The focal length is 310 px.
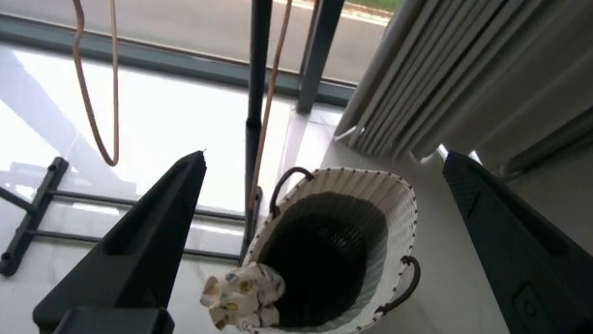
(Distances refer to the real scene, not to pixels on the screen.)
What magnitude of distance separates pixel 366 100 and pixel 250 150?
2.334 ft

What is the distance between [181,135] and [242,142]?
0.786 ft

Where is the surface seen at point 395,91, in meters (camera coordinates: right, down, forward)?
(0.330, -0.252, 1.035)

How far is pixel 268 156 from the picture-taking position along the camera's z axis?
1268 millimetres

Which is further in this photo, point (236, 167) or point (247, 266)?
point (236, 167)

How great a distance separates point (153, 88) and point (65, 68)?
1.155 ft

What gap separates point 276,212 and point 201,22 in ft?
2.836

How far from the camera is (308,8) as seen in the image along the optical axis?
1.096 metres

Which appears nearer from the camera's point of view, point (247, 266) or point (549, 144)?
point (247, 266)

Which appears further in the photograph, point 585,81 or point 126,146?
point 126,146

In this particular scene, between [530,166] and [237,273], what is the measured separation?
124.4 cm

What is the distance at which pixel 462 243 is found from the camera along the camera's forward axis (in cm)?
127.0

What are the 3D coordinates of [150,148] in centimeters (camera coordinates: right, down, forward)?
(-55.7, -7.0, 119.0)

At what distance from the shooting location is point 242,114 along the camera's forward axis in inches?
51.91

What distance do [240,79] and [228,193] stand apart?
0.499 metres

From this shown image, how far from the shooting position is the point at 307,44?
3.961ft

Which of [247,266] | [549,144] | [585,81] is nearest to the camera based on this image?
[247,266]

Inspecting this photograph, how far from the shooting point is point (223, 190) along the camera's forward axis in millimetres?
1178

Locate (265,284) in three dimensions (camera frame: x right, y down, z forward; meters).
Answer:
(-0.074, 0.280, 0.743)

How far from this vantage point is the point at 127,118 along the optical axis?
121.9 centimetres

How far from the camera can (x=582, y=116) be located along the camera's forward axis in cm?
101.6

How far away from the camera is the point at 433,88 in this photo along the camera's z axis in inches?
39.76

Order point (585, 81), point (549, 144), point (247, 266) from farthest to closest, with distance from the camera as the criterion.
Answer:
1. point (549, 144)
2. point (585, 81)
3. point (247, 266)
